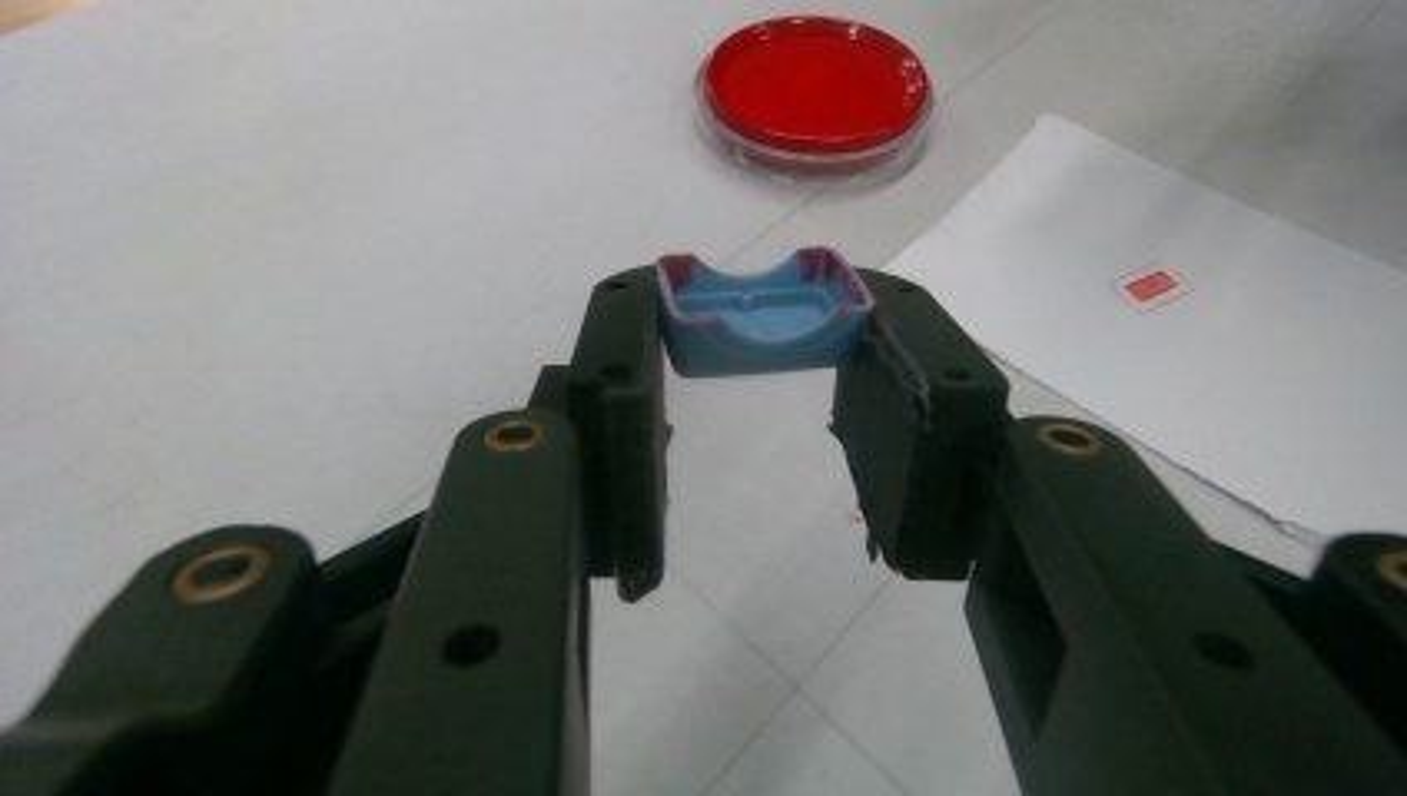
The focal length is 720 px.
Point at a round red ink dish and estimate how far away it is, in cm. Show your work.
Location: (814, 84)
Edges: (701, 97), (930, 97)
Size in the image = 930 - 701 = 229 px
Physical size ≈ 7.5 cm
Distance = focal length * physical size / size in the image = 720 * 7.5 / 229 = 23.6 cm
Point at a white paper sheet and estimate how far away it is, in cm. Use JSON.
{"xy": [1242, 373], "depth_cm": 18.9}
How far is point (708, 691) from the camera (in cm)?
14.4
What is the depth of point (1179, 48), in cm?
27.8
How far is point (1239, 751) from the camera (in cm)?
4.4
